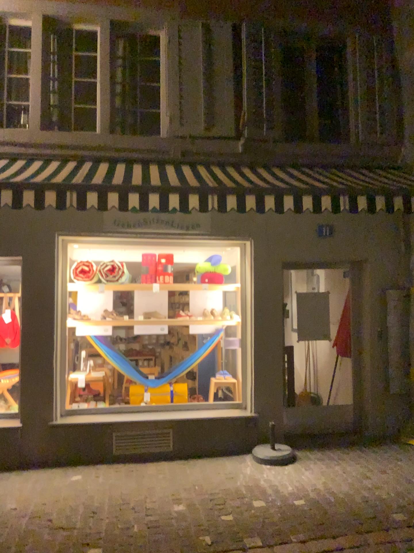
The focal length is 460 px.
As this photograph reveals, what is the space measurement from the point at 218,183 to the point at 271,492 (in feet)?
9.22

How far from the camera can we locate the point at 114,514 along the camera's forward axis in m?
3.75

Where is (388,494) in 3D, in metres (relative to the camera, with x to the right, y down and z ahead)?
(1.57, 1.93, 3.98)

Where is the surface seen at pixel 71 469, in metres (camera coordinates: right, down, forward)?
(-1.40, 2.06, 4.81)

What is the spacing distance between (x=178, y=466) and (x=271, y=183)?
3.01 metres

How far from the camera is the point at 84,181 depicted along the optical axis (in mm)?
4098

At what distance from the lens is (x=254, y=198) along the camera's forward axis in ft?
13.2

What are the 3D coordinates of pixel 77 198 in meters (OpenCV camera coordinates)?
(-1.05, -0.59, 3.79)

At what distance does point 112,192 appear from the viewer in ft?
12.7

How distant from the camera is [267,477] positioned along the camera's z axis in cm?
438

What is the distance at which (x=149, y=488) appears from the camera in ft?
13.9

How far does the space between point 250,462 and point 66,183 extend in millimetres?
3290

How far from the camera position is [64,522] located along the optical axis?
3.62 m

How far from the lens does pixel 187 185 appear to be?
4.18m

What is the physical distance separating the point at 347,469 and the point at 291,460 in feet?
1.80

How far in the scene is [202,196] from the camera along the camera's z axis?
3.99 meters
